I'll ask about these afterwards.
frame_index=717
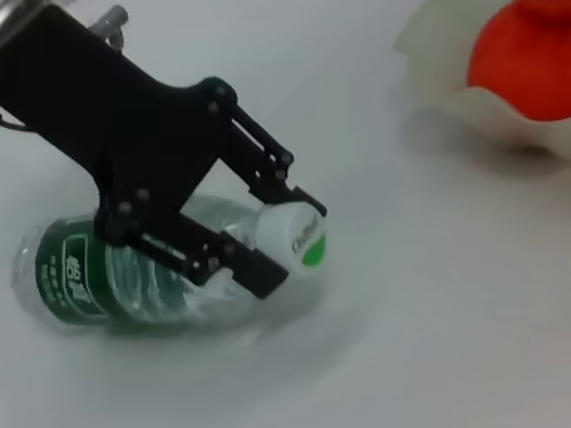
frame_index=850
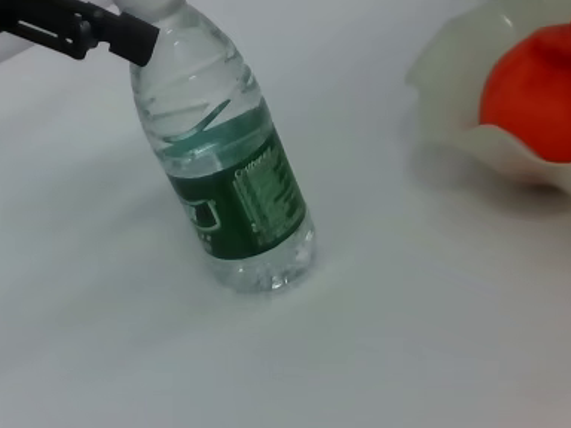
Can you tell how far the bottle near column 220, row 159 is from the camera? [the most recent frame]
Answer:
42.6 cm.
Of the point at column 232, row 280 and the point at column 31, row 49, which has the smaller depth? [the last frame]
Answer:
The point at column 232, row 280.
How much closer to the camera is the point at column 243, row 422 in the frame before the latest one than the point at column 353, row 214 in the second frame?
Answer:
12.1 cm.
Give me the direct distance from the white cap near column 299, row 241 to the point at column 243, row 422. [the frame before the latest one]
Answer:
8.3 cm.
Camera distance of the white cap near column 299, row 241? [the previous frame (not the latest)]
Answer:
39.0 cm.
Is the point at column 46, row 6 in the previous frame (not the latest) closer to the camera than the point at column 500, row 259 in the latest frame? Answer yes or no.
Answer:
Yes.
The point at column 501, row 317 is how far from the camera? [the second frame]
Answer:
41.0 cm.
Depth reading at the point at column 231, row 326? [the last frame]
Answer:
45.9 cm.
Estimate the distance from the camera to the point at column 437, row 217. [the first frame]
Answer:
46.6 cm.
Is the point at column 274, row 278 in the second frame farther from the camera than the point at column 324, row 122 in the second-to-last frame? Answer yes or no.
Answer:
No.
